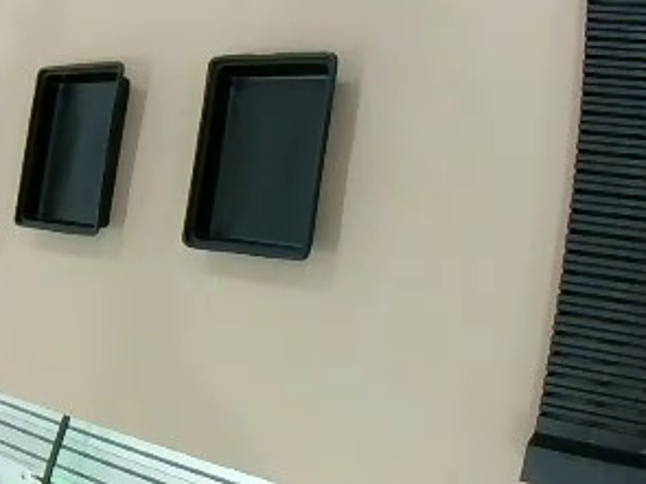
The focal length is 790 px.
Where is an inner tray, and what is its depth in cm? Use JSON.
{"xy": [261, 145], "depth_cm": 74.5}
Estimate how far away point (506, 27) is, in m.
0.620
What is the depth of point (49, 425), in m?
1.077
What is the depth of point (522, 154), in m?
0.612
